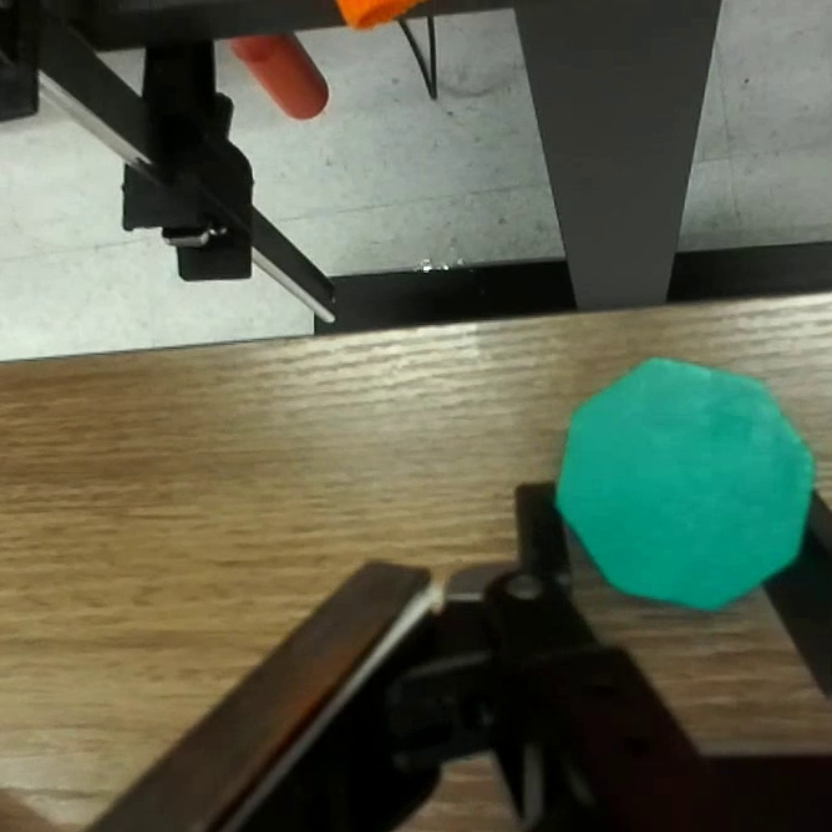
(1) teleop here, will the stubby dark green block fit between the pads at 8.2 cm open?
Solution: Yes.
